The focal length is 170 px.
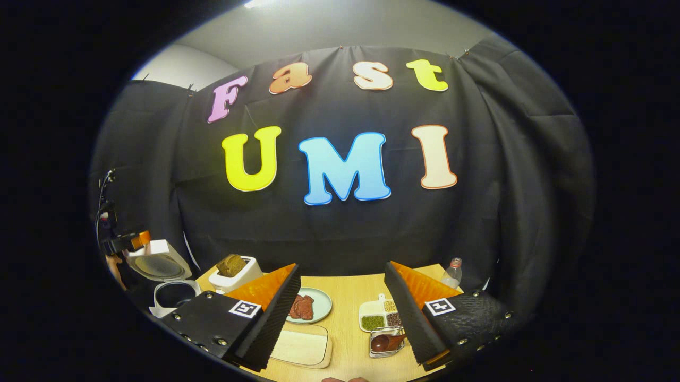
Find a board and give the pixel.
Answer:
(299,344)

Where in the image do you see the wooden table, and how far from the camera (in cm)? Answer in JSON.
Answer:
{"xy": [350, 297], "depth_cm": 49.6}

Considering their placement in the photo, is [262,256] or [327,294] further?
[262,256]

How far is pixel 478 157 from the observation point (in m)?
0.605

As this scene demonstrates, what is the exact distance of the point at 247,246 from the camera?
0.680 metres

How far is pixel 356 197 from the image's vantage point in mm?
644

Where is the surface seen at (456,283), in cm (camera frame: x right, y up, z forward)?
(32.2, -28.0, 33.4)

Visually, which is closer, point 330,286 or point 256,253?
point 330,286

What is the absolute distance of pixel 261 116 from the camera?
0.642 metres

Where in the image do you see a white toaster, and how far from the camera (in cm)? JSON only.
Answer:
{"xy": [240, 278], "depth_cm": 40.4}

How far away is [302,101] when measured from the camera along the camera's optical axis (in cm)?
64.1

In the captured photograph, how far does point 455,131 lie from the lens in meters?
0.618

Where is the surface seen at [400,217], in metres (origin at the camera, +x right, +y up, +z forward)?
(0.233, -0.103, 0.642)

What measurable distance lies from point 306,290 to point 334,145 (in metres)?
0.647

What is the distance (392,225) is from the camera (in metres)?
0.646

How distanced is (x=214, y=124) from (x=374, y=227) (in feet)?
3.103

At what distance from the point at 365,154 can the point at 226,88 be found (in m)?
0.885

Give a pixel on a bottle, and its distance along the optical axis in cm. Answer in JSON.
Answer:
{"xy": [453, 272], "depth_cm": 34.1}

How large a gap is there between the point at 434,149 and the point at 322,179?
1.599 feet

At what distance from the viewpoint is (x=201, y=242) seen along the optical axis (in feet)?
2.041
